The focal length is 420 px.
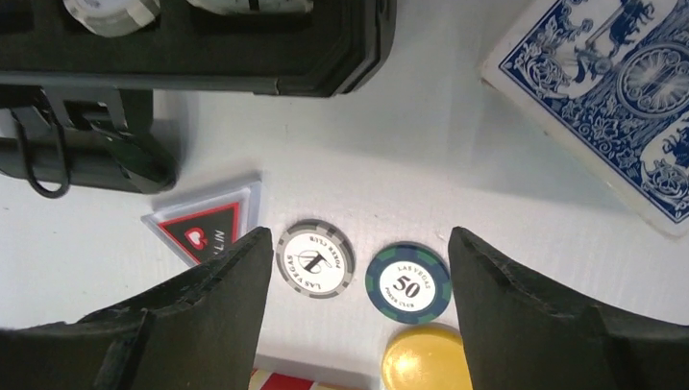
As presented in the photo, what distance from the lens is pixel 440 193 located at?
173 millimetres

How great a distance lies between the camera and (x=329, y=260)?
0.198 metres

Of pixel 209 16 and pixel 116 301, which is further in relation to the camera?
pixel 116 301

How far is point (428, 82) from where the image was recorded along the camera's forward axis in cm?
16.0

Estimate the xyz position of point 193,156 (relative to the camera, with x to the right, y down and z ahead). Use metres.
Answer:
(-0.074, -0.019, 0.207)

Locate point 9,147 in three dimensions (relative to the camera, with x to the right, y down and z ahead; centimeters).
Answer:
(-16.9, -2.4, 21.5)

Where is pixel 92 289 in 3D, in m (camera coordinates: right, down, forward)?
(-0.155, 0.058, 0.263)

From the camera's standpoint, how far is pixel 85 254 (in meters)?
0.255

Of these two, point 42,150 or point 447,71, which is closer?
point 447,71

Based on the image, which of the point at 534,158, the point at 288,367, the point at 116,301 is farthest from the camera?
the point at 116,301

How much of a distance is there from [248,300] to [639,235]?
0.475 ft

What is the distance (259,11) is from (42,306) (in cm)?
26.7

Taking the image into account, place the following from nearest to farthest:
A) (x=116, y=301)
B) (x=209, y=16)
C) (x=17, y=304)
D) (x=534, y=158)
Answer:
(x=209, y=16) < (x=534, y=158) < (x=116, y=301) < (x=17, y=304)

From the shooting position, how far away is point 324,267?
0.200 meters

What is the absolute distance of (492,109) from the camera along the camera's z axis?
15.6 centimetres

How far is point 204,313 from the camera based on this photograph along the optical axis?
0.279 ft

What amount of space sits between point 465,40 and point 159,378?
142 millimetres

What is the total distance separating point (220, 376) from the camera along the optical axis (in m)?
0.095

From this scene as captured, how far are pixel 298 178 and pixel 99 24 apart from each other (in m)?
0.094

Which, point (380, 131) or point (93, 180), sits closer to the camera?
point (380, 131)

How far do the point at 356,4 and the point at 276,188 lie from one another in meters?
0.106

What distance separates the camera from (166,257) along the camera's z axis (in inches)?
9.22

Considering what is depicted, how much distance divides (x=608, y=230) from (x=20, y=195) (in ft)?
1.030
